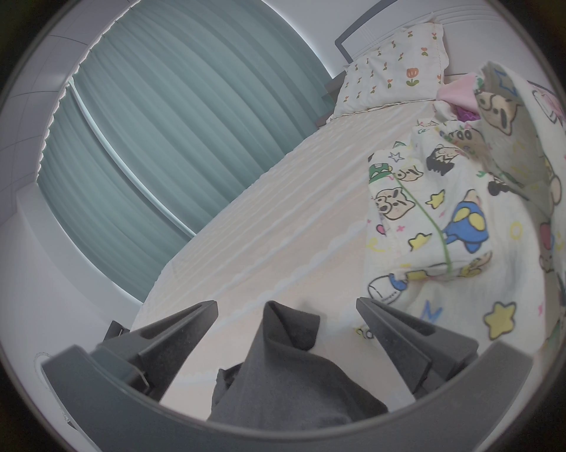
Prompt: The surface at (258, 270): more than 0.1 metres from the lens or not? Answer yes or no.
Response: yes

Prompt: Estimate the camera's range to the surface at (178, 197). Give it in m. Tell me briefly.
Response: The estimated depth of the surface at (178, 197) from the camera is 1.132 metres.

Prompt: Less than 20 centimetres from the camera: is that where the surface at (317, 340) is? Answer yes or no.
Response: yes

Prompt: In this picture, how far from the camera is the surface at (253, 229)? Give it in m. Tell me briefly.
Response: Measured from the camera, the surface at (253, 229) is 0.369 metres away.

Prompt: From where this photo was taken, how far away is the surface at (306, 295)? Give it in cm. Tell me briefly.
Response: The z-distance from the camera to the surface at (306, 295) is 15.1 centimetres.

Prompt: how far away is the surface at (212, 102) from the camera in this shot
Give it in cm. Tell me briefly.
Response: Looking through the camera, the surface at (212, 102) is about 87.1 centimetres away.

